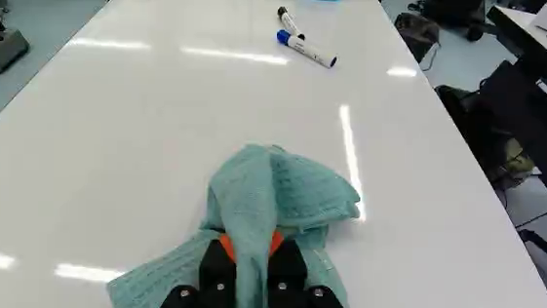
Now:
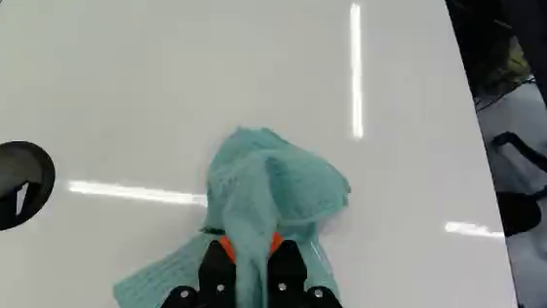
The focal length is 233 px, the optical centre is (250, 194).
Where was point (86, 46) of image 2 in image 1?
[39, 221]
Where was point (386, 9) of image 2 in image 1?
[408, 164]
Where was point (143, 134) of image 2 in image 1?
out of view
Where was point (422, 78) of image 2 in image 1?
[477, 259]
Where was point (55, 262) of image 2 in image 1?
out of view
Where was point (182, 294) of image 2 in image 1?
on the gripper
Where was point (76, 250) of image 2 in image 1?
out of view
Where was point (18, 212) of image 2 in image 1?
out of view
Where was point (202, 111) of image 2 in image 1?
out of view
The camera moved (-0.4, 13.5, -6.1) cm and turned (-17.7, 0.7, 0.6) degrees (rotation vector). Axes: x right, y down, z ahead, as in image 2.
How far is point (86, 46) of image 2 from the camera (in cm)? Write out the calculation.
In image 1: (39, 221)
Lens distortion: small
Corrected for the turn = (39, 221) rotated by (17.7, -0.7, -0.6) degrees = (31, 151)
Disparity in y = 151 - 46 = 105 px
Pixels from centre = 151 - 194 = -43 px
Depth = (focal length * move down - pixels from centre * move ahead) / disparity = (233 * 13.5 - (-43) * (-6.1)) / 105 = (3145.5 - 262.3) / 105 = 2883.2 / 105 = 27.5 cm
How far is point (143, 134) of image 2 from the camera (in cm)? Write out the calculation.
In image 1: out of view, so can't triangulate
Estimated depth ≈ 24.2 cm
